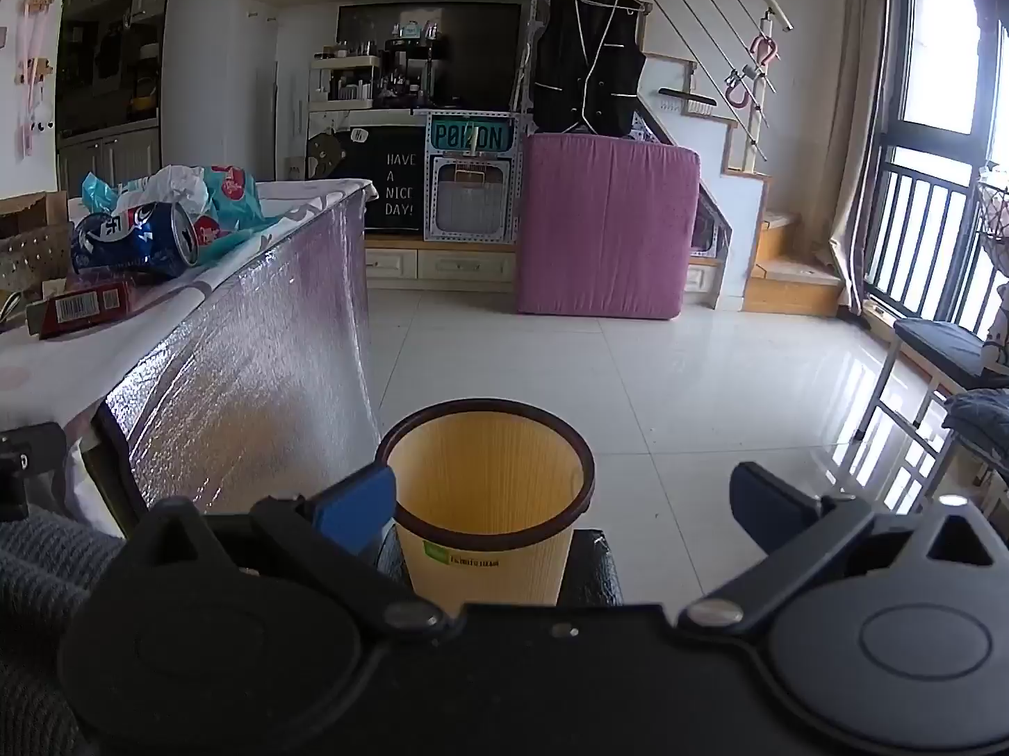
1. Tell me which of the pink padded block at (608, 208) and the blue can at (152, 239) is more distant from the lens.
It's the pink padded block.
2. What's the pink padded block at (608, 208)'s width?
About 74.0 cm.
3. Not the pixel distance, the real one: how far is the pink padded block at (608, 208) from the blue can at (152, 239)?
That's roughly 192.7 cm.
